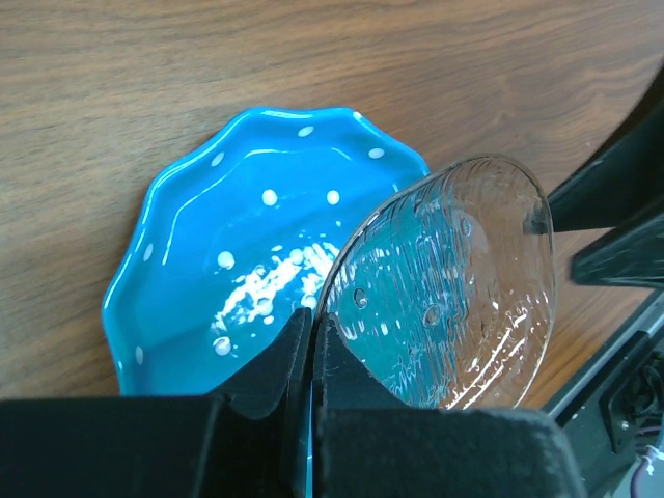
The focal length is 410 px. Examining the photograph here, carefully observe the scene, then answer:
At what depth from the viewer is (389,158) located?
22.3cm

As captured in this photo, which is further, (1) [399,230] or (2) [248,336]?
(2) [248,336]

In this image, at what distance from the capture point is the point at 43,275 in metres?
0.156

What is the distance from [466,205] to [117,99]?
6.12 inches

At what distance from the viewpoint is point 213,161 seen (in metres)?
0.171

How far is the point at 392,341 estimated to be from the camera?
0.166m

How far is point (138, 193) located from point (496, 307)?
0.173 metres

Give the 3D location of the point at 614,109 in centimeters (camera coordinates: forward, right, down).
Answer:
(40.9, 28.2, -14.6)

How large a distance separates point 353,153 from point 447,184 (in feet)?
0.215

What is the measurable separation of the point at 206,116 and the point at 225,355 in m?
0.111

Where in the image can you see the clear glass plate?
(457, 281)

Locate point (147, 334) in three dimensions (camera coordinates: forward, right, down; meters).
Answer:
(0.166, -0.079, 0.034)

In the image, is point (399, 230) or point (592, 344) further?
point (592, 344)

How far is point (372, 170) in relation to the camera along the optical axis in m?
0.227

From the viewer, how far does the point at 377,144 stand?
214mm

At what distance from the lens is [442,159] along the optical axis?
274 millimetres

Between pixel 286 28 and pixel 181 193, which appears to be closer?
pixel 181 193

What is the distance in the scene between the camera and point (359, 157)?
0.220 m
